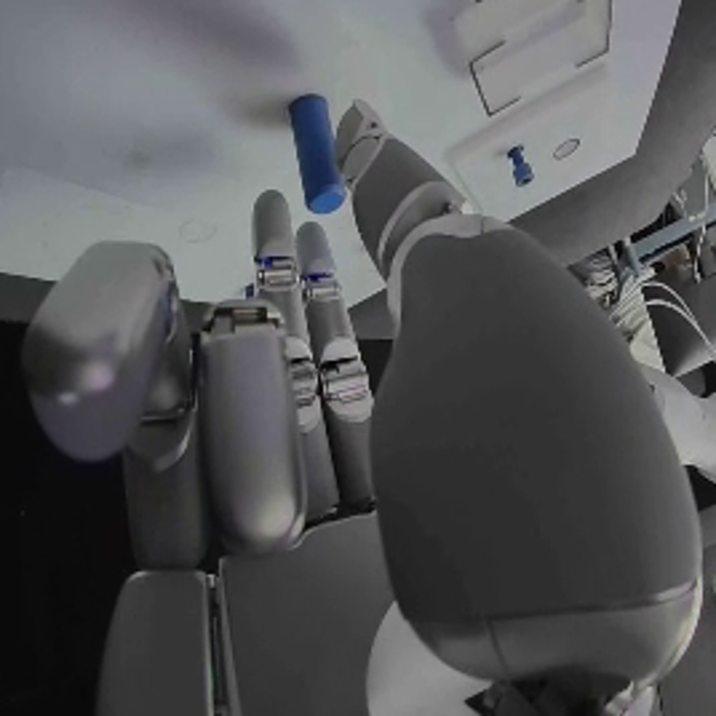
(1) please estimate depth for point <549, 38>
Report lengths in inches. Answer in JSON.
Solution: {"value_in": 4.3}
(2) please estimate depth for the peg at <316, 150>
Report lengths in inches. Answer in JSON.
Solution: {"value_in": 4.8}
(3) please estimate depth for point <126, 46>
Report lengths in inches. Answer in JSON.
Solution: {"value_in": 3.5}
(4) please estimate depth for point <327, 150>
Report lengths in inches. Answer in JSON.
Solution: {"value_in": 4.8}
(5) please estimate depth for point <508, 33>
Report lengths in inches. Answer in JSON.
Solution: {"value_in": 4.2}
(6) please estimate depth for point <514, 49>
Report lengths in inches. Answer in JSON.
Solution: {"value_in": 4.5}
